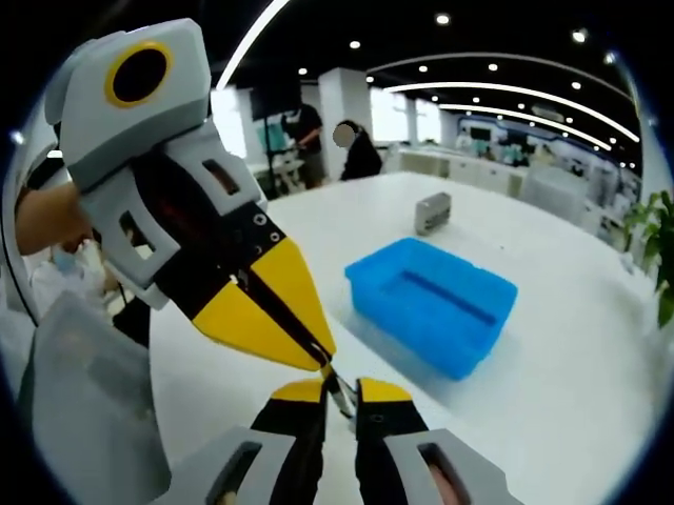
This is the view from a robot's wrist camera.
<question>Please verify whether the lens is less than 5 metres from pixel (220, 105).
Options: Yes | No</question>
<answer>Yes</answer>
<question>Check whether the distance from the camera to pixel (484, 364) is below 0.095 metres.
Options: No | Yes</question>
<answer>No</answer>
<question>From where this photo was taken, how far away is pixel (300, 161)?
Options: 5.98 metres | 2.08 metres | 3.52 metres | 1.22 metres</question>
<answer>2.08 metres</answer>
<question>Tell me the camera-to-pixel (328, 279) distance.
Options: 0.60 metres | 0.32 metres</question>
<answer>0.32 metres</answer>
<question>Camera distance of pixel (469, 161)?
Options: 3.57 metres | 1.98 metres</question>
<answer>1.98 metres</answer>
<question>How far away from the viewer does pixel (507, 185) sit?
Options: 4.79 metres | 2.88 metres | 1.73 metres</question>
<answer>1.73 metres</answer>
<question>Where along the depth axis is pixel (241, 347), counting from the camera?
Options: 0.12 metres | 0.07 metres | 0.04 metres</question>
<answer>0.07 metres</answer>
